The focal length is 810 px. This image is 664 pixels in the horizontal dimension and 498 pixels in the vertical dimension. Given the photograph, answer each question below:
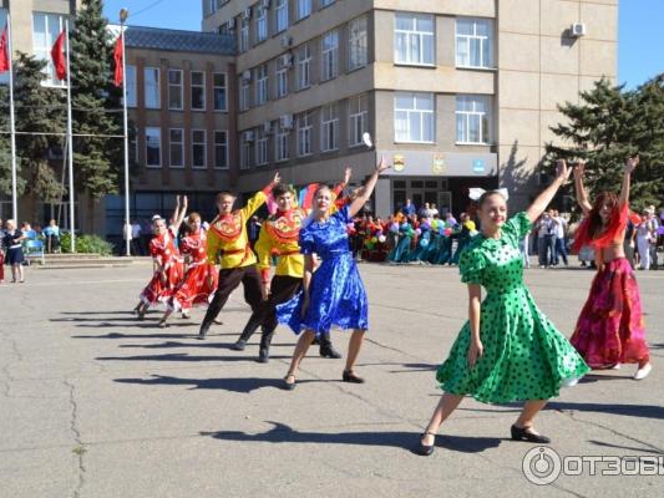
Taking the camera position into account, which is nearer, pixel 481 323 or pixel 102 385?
pixel 481 323

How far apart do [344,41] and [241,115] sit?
14.8 metres

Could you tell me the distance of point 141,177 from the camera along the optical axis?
49.2m

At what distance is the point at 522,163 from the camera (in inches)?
1481

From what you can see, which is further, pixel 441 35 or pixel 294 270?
pixel 441 35

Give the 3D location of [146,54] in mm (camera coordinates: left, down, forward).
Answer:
(11318, -11888, 49481)

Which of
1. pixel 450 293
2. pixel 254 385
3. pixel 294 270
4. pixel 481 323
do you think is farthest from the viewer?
pixel 450 293

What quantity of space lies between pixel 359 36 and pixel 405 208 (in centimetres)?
935

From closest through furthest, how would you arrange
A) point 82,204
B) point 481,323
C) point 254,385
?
point 481,323
point 254,385
point 82,204

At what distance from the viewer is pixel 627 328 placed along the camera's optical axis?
775 cm

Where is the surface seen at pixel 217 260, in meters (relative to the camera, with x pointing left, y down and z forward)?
(1.54, 0.16, 10.89)

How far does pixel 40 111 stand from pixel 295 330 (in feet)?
119

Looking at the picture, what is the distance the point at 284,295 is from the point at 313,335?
1717 mm

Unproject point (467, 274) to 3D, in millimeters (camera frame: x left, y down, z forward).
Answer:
(-864, 162, 5153)

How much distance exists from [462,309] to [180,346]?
5.38 m

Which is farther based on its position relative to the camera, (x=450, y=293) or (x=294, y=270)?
(x=450, y=293)

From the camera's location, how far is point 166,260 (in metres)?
12.8

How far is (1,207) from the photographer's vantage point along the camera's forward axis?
44.6 meters

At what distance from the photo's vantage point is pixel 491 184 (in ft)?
124

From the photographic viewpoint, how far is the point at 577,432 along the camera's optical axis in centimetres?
573

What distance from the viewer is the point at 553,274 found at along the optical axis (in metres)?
22.3

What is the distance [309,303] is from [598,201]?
3.11m

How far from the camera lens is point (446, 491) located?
4564 mm
